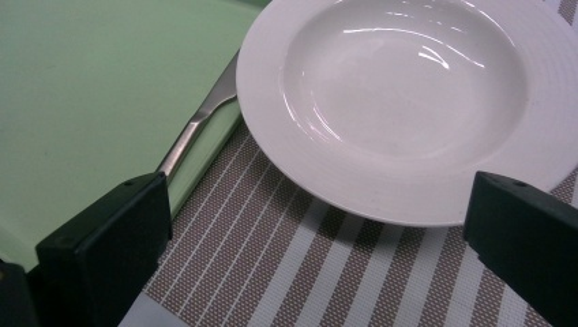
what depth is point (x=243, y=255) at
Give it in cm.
17.7 cm.

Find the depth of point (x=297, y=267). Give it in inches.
6.7 in.

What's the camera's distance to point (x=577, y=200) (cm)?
17.4 cm.

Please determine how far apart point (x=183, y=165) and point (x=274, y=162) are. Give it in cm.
7.9 cm.

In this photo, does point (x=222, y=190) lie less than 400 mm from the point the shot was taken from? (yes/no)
Yes.

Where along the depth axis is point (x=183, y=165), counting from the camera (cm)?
20.8 cm.

